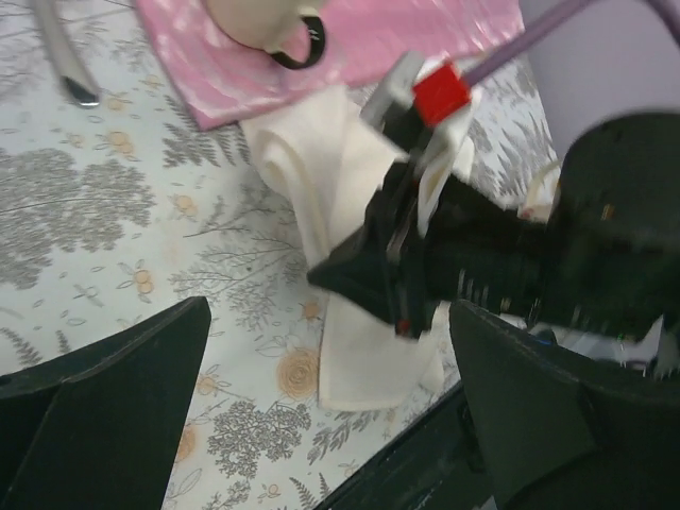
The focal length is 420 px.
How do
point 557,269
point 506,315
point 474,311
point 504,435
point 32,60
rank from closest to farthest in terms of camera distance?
1. point 504,435
2. point 474,311
3. point 557,269
4. point 506,315
5. point 32,60

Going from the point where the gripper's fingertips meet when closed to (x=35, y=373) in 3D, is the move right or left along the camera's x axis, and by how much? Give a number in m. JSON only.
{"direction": "left", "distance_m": 0.057}

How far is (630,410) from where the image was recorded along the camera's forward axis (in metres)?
0.060

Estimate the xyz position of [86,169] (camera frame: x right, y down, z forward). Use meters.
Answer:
(-0.161, -0.059, 0.271)

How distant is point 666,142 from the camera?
0.142 m

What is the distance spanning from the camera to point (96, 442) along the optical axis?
80 mm

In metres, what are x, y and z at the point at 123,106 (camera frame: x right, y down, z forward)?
(-0.144, -0.105, 0.286)

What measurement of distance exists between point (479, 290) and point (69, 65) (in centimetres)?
29.3

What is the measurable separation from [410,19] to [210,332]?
0.371 meters

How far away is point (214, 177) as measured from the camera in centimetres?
31.8

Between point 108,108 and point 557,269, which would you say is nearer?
point 557,269

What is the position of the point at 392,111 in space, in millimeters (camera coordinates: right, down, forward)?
(27, -65, 182)

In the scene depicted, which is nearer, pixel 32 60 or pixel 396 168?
pixel 396 168

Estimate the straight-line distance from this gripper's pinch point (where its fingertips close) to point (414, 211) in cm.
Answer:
9.1

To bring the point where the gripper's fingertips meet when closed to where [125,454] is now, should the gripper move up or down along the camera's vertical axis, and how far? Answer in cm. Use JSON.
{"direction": "down", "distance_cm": 2.5}

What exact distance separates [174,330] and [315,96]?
23.9 centimetres

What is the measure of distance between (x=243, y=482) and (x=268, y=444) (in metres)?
0.032

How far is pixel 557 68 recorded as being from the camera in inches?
22.86

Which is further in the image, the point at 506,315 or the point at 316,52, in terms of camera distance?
the point at 316,52

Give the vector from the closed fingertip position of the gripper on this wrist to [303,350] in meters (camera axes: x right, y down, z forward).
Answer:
(-0.022, 0.058, 0.201)

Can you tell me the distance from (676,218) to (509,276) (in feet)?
0.277

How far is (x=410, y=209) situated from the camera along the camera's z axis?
218 millimetres

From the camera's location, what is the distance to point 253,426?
12.66 inches

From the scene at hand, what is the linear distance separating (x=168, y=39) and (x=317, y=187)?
150 mm

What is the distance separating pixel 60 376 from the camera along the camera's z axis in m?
0.079

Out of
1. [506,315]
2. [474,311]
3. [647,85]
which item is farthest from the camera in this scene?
[647,85]

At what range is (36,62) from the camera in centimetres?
26.0
